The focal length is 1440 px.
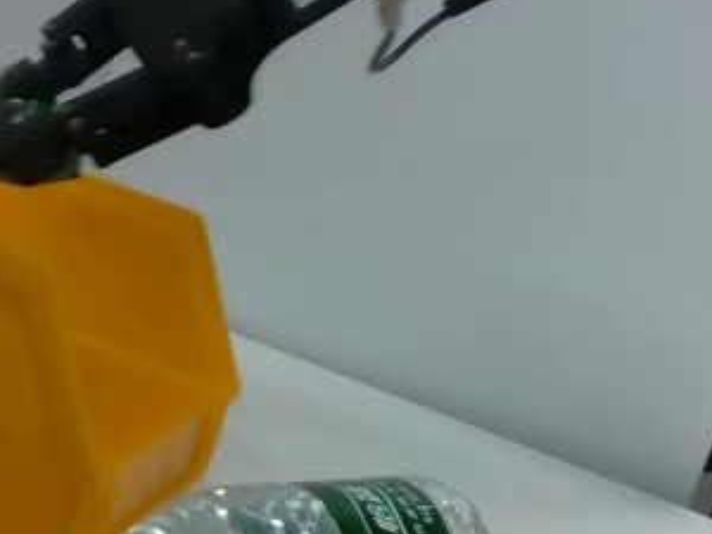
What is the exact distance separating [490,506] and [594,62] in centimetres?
25.7

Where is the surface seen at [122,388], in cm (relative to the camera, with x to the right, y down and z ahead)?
(-8.9, 4.6, 54.7)

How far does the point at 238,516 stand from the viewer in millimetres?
451

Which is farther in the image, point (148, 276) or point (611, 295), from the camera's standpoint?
point (611, 295)

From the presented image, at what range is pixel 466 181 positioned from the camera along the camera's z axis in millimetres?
833

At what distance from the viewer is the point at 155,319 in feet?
1.802

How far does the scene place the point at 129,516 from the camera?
1.570 feet

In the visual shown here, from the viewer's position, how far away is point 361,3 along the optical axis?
831 mm

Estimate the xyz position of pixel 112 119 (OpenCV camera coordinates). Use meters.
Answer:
(-0.077, -0.047, 0.455)

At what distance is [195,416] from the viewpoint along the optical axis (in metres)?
0.520

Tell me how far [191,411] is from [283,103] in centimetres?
36.5

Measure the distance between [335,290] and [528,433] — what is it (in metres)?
0.138

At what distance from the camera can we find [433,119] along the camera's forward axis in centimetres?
83.2

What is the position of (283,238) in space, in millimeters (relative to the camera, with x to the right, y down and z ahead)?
(-43, -17, 862)

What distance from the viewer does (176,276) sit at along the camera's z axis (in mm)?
547

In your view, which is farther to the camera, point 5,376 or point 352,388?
point 352,388

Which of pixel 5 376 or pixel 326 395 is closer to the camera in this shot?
pixel 5 376

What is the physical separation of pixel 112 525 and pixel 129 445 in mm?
27

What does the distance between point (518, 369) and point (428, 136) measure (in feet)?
0.469

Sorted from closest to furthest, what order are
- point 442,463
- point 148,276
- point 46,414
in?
point 46,414
point 148,276
point 442,463

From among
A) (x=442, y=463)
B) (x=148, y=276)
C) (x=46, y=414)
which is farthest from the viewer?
(x=442, y=463)

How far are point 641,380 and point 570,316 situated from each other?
5.2 centimetres

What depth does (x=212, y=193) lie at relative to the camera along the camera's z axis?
868 millimetres
